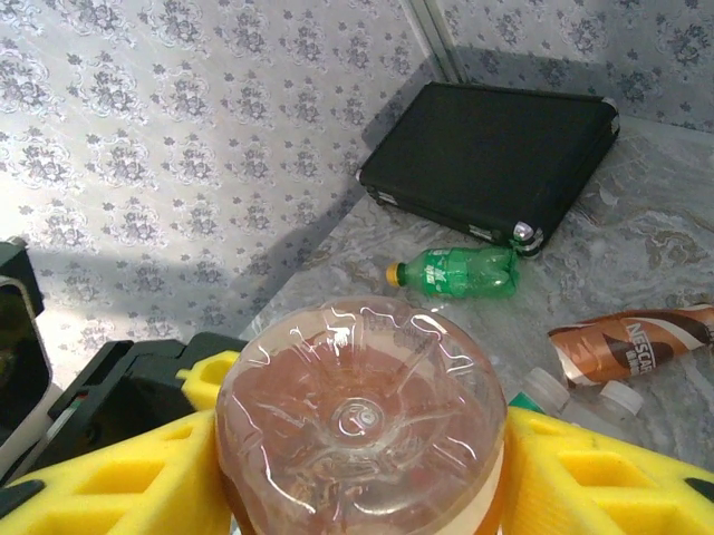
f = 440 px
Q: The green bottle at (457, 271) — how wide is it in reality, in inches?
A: 2.3 in
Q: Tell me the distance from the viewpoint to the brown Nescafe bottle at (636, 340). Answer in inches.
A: 14.6 in
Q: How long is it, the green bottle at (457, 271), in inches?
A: 6.4 in
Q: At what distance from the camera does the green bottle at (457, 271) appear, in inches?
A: 19.8 in
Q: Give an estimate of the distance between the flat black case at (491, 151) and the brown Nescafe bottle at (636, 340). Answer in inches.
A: 11.2 in
